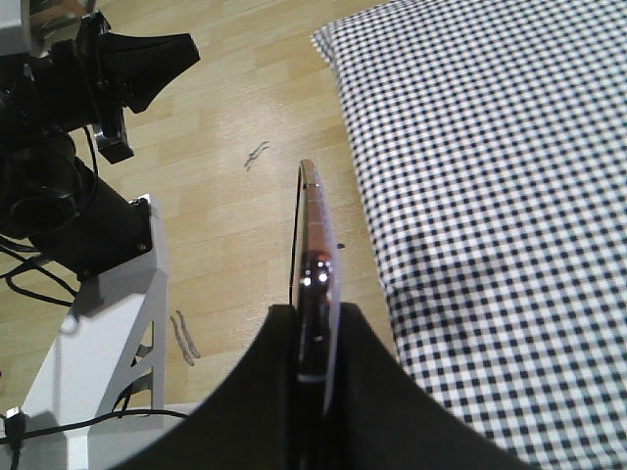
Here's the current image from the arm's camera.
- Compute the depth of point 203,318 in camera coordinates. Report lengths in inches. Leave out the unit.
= 55
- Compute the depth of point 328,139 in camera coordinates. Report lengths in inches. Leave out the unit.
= 64
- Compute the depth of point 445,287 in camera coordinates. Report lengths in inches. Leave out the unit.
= 28
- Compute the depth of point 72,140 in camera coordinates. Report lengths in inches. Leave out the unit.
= 17
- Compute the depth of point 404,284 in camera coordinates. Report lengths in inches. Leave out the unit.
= 29
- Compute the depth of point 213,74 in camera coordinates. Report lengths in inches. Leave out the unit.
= 79
